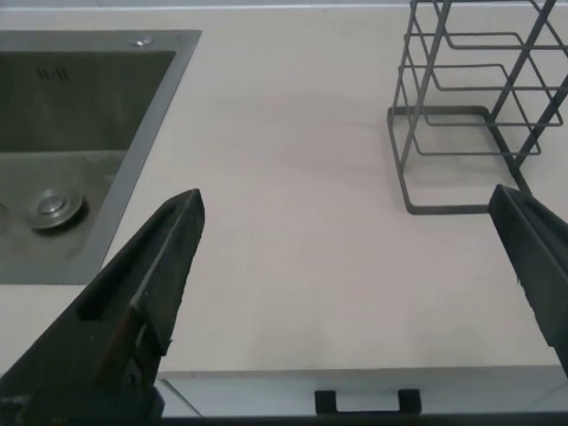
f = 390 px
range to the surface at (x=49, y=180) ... 64.0 centimetres
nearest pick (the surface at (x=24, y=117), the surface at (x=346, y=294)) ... the surface at (x=346, y=294)
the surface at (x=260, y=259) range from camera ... 30.7 centimetres
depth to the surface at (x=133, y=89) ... 58.3 centimetres
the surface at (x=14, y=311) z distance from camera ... 29.4 centimetres
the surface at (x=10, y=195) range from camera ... 62.9 centimetres
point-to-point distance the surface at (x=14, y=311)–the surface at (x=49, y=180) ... 40.7 centimetres
